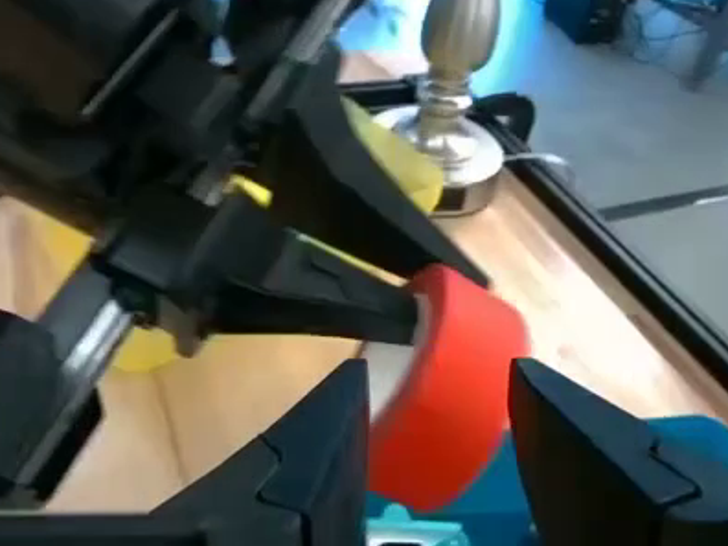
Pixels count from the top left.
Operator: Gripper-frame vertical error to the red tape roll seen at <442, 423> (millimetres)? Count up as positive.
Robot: -22
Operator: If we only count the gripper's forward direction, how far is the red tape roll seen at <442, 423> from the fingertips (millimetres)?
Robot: 23
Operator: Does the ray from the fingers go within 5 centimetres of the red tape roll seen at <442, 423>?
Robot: Yes
